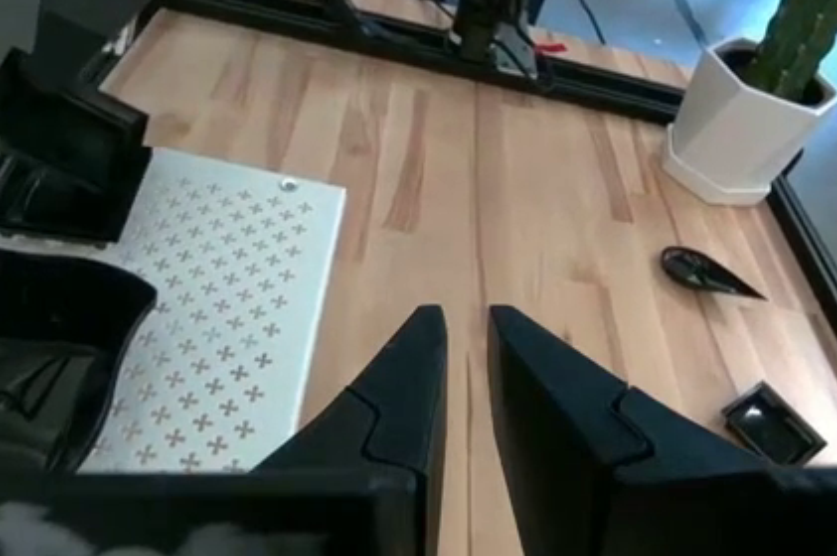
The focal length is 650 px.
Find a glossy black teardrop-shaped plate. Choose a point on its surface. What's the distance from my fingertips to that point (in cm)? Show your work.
Where the fingertips would meet: at (482, 338), depth ≈ 10.9 cm
Glossy black teardrop-shaped plate: at (688, 265), depth ≈ 61.3 cm
Forward = object depth - fingertip depth = 61.3 - 10.9 = 50.4 cm
Right of the fingertips ≈ 24.5 cm
Down from the fingertips ≈ 1.6 cm
Distance = √(forward² + right² + down²) = √(50.4² + 24.5² + 1.6²) = 56.1 cm
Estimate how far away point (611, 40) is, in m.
2.99
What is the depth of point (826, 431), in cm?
51.7
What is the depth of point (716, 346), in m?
0.56
